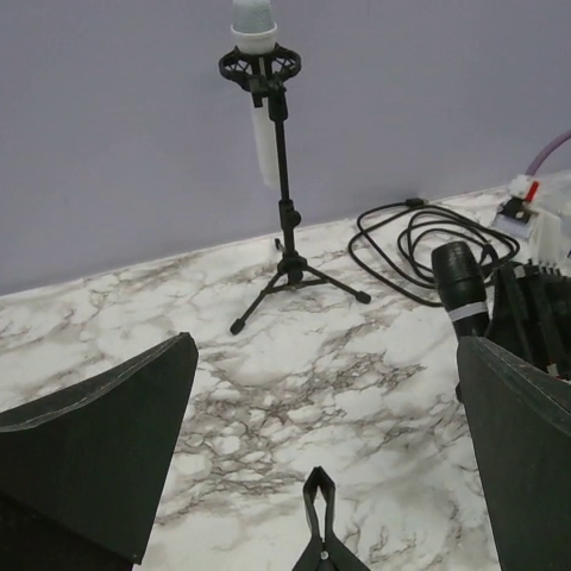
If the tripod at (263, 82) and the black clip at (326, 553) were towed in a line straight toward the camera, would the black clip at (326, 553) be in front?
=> Yes.
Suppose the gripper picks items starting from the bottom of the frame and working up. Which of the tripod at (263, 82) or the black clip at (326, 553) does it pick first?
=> The black clip.
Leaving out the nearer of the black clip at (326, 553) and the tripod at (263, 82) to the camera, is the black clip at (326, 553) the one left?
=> No.
